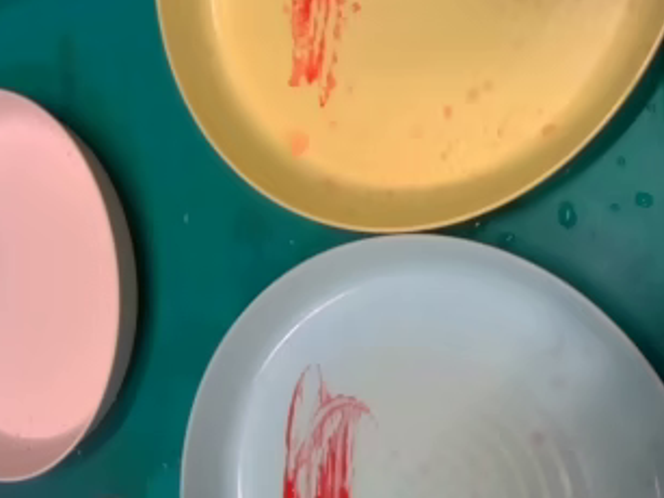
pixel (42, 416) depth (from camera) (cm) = 34.7
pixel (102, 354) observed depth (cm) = 32.4
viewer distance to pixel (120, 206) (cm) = 30.9
